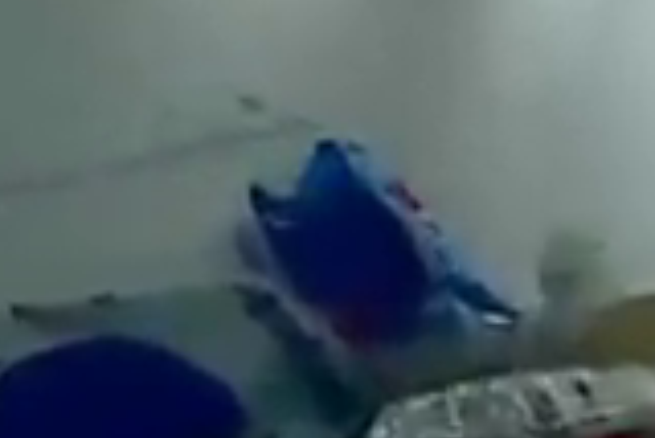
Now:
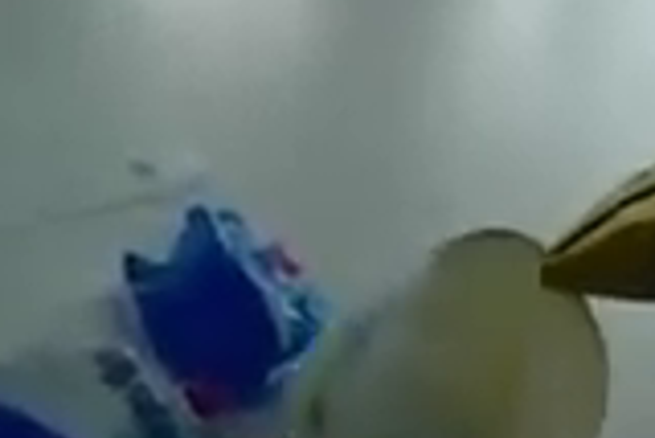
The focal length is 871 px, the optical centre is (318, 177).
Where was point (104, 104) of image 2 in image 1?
[202, 40]
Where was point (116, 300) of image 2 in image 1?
[245, 233]
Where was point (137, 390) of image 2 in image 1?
[283, 323]
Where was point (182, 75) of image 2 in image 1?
[277, 14]
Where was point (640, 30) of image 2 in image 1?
out of view
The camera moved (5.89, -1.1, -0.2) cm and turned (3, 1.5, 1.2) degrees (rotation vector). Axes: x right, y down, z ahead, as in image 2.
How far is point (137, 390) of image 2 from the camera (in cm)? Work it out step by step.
Match in image 1: (283, 323)
Lens distortion: too large to triangulate
Depth by eye ≈ 38.6 cm
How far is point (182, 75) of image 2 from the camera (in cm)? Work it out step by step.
Match in image 1: (277, 14)
Lens distortion: small
Without the rotation = (277, 14) rotated by (-3, -1.5, -1.2) degrees = (252, 62)
Parallax in x = 252 − 182 = 70 px
Pixels from centre = 252 − 318 = -66 px
Depth = (focal length × move right − pixels from centre × move ahead) ÷ parallax = (871 × 5.89 − (-66) × (-0.2)) ÷ 70 = (5130.19 − 13.2) ÷ 70 = 5116.99 ÷ 70 = 73.1 cm
